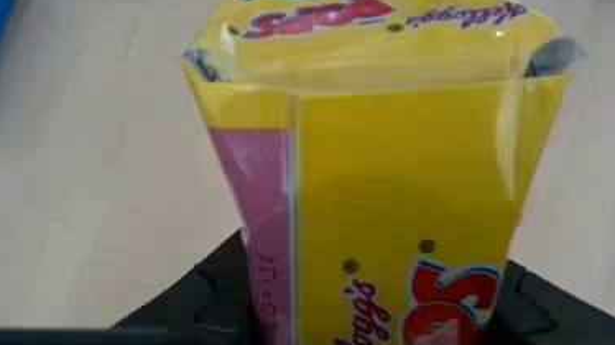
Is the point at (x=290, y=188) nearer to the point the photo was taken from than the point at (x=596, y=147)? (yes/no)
Yes.

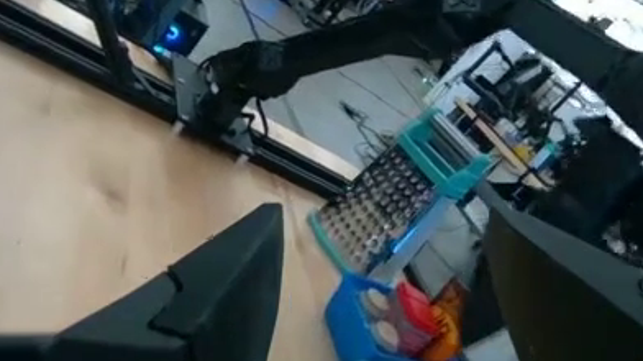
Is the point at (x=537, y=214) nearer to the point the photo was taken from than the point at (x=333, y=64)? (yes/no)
Yes.

